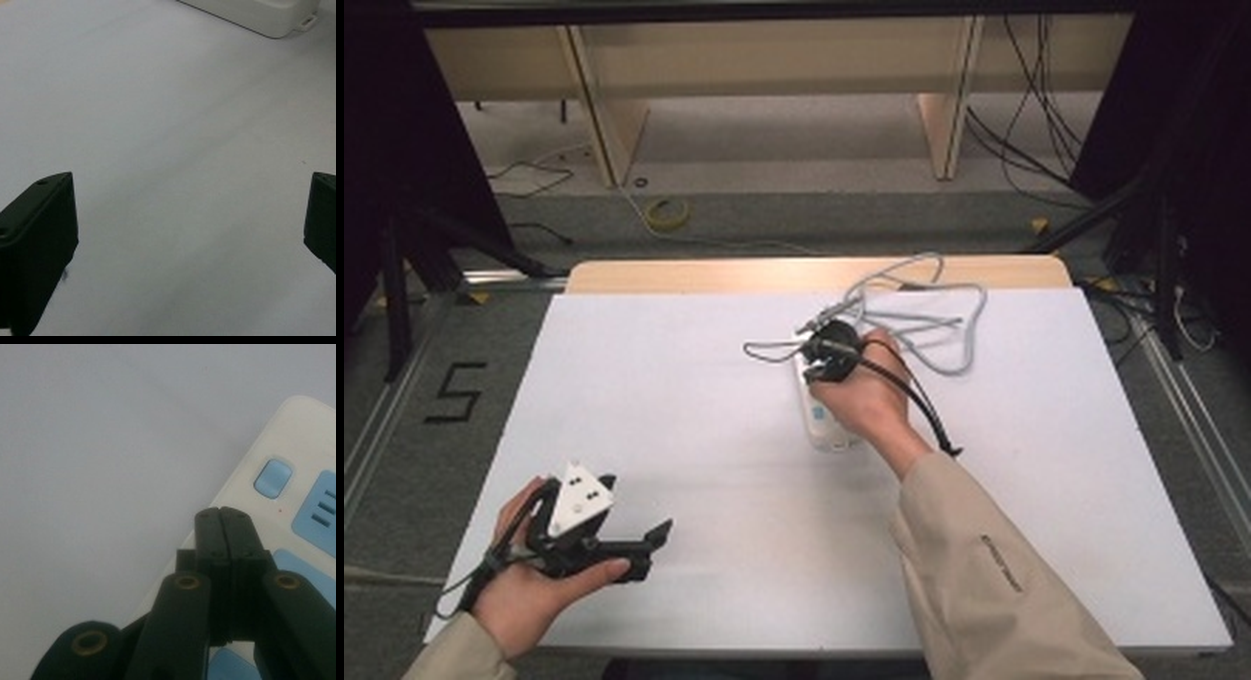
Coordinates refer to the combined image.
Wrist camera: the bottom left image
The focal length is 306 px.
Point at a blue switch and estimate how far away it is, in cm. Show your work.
Position in the image: (273, 477)
Edge pixels: (262, 472), (284, 486)
Span in pixels = sqrt((284 - 262)^2 + (486 - 472)^2) = 26 px
Physical span ≈ 1.1 cm
Distance = focal length * physical span / span in pixels = 306 * 1.1 / 26 = 12.9 cm
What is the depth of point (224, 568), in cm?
7.7
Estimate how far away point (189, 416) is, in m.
0.176
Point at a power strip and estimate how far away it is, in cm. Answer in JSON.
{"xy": [324, 518], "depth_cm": 12.3}
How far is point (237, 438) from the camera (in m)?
0.172
